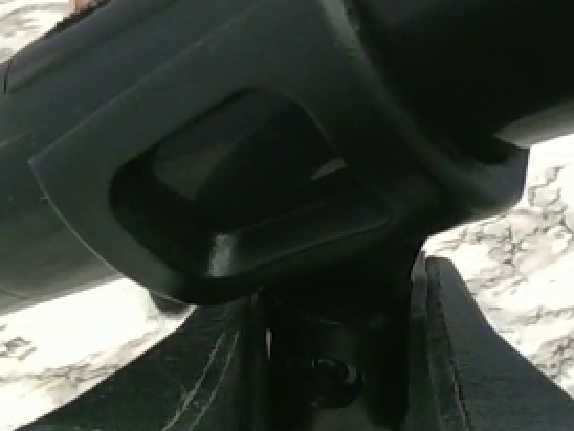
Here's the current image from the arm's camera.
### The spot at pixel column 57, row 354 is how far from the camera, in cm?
The camera is 33.7 centimetres from the spot at pixel column 57, row 354.

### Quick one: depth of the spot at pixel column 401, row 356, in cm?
About 9.5 centimetres.

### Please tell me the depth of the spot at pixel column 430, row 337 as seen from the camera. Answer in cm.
Close to 10.1 centimetres.

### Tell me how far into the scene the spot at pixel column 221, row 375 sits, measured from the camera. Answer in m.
That's 0.093 metres.

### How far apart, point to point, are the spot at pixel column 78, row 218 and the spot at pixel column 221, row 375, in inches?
Just about 1.0 inches.

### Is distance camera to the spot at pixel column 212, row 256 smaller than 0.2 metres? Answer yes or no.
yes

